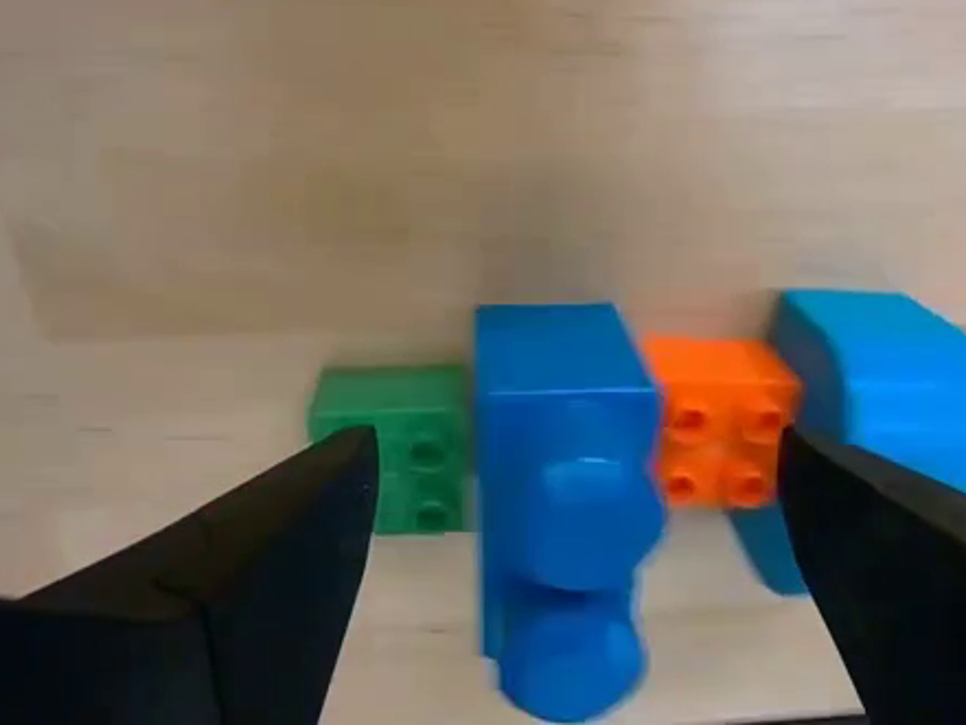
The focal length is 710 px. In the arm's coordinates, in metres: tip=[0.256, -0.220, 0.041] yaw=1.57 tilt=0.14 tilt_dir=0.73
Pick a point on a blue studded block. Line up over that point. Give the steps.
Blue studded block: at (561, 511)
Going straight down, the gripper lands at: (583, 455)
Error right in the image ≈ -0.004 m
Error up in the image ≈ -0.007 m
Image right, in the arm's axes = (cos(yaw), sin(yaw)) = (cos(1.57), sin(1.57)) = (0.001, 1.000)
Image up, in the arm's axes = (-sin(yaw), cos(yaw)) = (-1.000, 0.001)
Move = error right * image right + error up * image up = -0.004 * (0.001, 1.000) + (-0.007) * (-1.000, 0.001) = (0.007, -0.004) m
Goal = tip + move = (0.256, -0.220) + (0.007, -0.004) = (0.263, -0.224) m
Distance to move = sqrt(0.007^2 + (-0.004)^2) = 0.008 m
Lined up to begin with (within 0.02 m)? 0.008 < 0.02, so yes
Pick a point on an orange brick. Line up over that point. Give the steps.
Orange brick: at (713, 419)
Going straight down, the gripper lands at: (583, 455)
Error right in the image ≈ 0.030 m
Error up in the image ≈ -0.010 m, ignoring height (the point only appears above the landing spot because of the viewpoint)
Image right, in the arm's axes = (cos(yaw), sin(yaw)) = (cos(1.57), sin(1.57)) = (0.001, 1.000)
Image up, in the arm's axes = (-sin(yaw), cos(yaw)) = (-1.000, 0.001)
Move = error right * image right + error up * image up = 0.030 * (0.001, 1.000) + (-0.010) * (-1.000, 0.001) = (0.010, 0.030) m
Goal = tip + move = (0.256, -0.220) + (0.010, 0.030) = (0.266, -0.190) m
Distance to move = sqrt(0.010^2 + 0.030^2) = 0.032 m
Lined up to begin with (within 0.02 m)? 0.032 >= 0.02, so no
